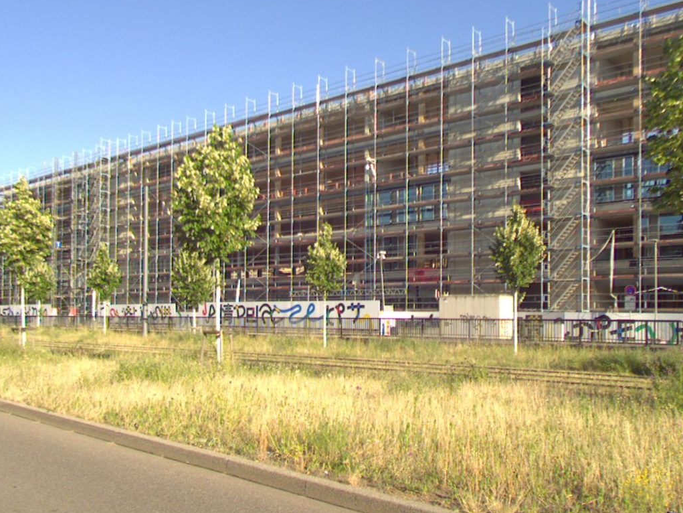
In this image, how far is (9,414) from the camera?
9111 millimetres

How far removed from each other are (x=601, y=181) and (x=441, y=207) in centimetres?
1198

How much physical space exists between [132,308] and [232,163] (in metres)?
60.9

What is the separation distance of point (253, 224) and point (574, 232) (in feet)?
115

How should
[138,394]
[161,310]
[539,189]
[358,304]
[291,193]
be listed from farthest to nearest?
[161,310], [291,193], [539,189], [358,304], [138,394]

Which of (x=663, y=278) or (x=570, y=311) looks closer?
(x=663, y=278)

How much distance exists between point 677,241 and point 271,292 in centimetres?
3408

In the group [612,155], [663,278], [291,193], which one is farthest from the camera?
[291,193]

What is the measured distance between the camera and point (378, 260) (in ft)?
163

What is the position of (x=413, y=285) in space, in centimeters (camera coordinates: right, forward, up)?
(553, 5196, -222)

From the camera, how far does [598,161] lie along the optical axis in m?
45.6

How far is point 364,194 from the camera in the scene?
57.6m

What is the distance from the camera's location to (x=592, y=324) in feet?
133

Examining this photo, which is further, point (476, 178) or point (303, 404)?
point (476, 178)

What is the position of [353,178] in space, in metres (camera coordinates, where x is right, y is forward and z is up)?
(1.13, 65.04, 7.27)

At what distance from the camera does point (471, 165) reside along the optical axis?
51576 millimetres

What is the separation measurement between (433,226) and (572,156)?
12573 mm

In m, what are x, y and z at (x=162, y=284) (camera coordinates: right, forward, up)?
(-20.35, 74.76, -3.13)

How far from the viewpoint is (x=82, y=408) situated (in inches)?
348

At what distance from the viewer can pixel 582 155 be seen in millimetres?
44195

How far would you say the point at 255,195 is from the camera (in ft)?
50.1

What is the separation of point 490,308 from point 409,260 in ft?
35.1

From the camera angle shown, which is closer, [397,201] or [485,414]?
[485,414]
